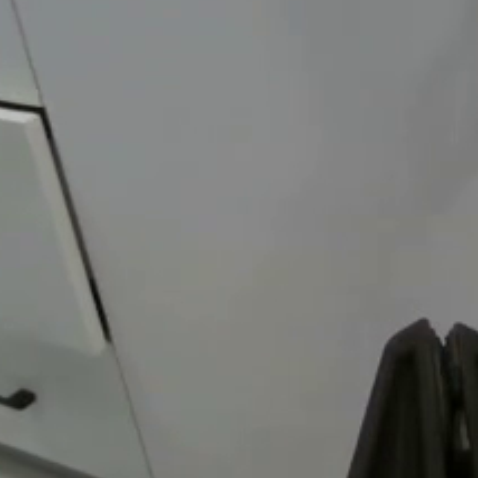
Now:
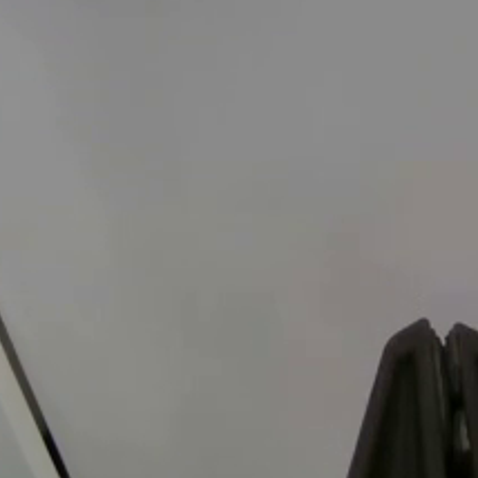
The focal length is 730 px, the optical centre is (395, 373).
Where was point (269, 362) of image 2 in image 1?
[266, 194]
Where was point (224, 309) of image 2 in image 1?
[236, 153]
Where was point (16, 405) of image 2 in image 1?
[73, 251]
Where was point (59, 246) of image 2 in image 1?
[118, 113]
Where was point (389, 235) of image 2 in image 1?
[347, 87]
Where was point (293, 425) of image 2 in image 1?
[282, 246]
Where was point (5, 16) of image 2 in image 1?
out of view
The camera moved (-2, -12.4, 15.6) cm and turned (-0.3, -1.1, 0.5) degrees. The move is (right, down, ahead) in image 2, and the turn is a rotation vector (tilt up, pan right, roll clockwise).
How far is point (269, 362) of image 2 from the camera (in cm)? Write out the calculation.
Match in image 1: (266, 194)
Lens distortion: small
With the camera's turn undone = (266, 194) rotated by (0.3, 1.1, -0.5) degrees = (279, 192)
Shift in y = 192 - 362 = -170 px
Pixels from centre = 192 - 373 = -181 px
Depth = (focal length * move down - pixels from centre * move ahead) / shift = (730 * (-12.4) - (-181) * 15.6) / (-170) = (-9052 - (-2823.6)) / (-170) = -6228.4 / (-170) = 36.6 cm
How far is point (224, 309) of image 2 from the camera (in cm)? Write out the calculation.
Match in image 1: (236, 153)
Lens distortion: small
With the camera's turn undone = (236, 153) rotated by (0.3, 1.1, -0.5) degrees = (248, 151)
Shift in y = 151 - 309 = -158 px
Pixels from centre = 151 - 373 = -222 px
Depth = (focal length * move down - pixels from centre * move ahead) / shift = (730 * (-12.4) - (-222) * 15.6) / (-158) = (-9052 - (-3463.2)) / (-158) = -5588.8 / (-158) = 35.4 cm
